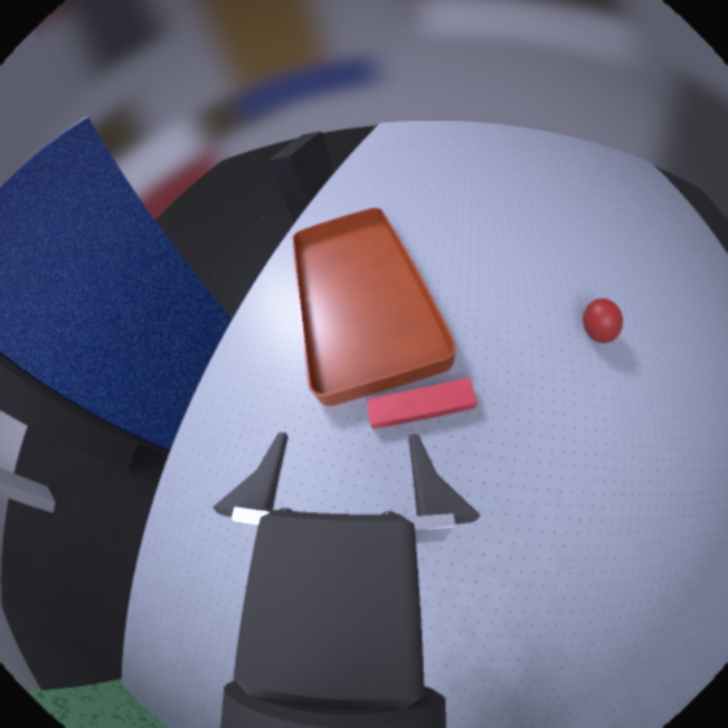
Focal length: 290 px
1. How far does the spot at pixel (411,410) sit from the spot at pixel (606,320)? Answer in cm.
25.3
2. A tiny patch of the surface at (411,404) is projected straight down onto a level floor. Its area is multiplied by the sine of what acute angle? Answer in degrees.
90
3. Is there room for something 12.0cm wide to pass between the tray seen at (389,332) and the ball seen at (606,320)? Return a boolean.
true
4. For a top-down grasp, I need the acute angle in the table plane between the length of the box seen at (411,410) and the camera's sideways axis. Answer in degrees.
7
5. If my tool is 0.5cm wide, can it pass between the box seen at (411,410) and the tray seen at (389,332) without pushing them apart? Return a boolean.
true
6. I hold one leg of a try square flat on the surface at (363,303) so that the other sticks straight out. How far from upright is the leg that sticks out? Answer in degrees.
0
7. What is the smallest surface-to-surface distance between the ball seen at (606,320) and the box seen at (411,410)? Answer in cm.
17.0
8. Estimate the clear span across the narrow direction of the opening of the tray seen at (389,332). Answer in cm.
16.0
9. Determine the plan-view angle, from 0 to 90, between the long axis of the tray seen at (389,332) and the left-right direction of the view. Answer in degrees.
77
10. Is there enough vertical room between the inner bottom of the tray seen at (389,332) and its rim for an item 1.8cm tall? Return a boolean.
true
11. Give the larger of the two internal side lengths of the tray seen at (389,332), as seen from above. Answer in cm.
33.0
